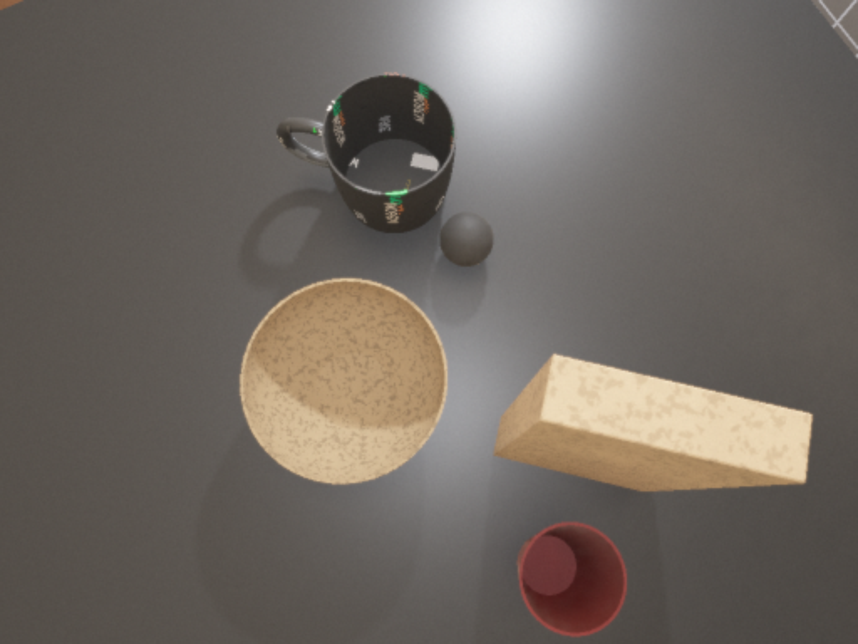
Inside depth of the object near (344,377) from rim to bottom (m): 0.054
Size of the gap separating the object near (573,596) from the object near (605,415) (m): 0.033
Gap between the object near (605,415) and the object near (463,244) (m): 0.110
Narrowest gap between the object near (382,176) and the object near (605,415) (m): 0.151
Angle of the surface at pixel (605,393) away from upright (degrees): 90
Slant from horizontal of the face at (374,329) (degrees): 41
